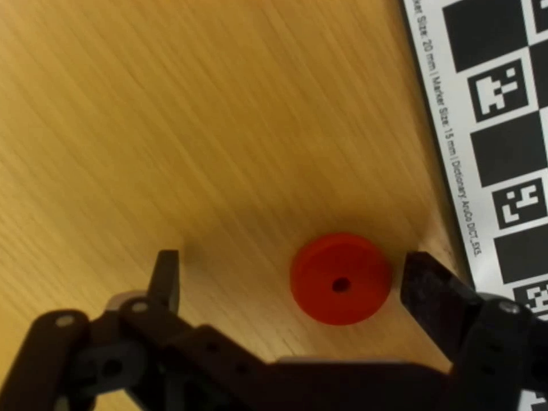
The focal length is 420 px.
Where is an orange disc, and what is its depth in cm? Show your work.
Location: (339, 269)
Opposite edges: (290, 279), (391, 279)
Span in the image = 391 − 290 = 101 px
Real span ≈ 3.7 cm
Distance = focal length × real span / span in the image = 420 × 3.7 / 101 = 15.4 cm
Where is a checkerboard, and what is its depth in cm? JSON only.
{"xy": [494, 46], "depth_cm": 12.6}
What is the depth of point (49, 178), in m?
0.160
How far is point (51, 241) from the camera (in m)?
0.169
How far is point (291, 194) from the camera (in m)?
0.155
